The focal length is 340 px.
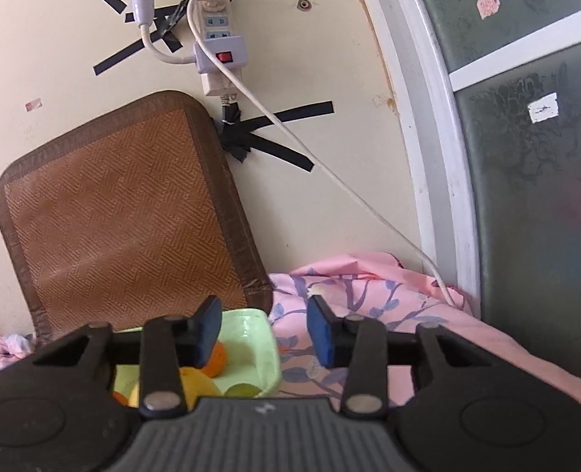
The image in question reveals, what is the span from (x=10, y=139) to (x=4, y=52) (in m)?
0.173

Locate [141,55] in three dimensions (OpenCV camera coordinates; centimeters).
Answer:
(-21.5, -26.6, 41.9)

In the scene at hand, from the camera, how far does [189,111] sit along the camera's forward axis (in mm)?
425

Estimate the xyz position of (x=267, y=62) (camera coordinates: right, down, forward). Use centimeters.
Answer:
(-3.0, -25.0, 44.9)

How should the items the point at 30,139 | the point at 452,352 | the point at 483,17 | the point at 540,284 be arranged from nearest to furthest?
the point at 452,352, the point at 483,17, the point at 540,284, the point at 30,139

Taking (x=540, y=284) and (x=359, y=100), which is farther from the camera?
(x=359, y=100)

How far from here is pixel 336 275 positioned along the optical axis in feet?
1.522

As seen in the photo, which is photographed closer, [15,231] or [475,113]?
[475,113]

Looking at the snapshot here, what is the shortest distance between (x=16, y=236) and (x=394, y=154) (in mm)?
604

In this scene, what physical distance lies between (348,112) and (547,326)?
0.392m

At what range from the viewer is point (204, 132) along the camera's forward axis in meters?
0.430

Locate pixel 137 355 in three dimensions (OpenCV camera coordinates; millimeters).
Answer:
(-41, 33, 83)

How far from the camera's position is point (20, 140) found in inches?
15.86

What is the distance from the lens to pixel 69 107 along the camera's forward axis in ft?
1.349

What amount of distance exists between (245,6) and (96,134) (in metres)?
0.293

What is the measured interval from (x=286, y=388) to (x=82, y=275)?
1.136 ft

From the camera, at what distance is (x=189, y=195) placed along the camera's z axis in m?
0.433

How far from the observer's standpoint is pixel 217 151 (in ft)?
1.433

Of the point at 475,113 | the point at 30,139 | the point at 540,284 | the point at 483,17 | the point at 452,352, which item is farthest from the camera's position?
the point at 30,139

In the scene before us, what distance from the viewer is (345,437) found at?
0.049 m

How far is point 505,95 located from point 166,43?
0.450 meters

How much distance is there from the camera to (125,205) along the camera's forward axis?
0.427 m
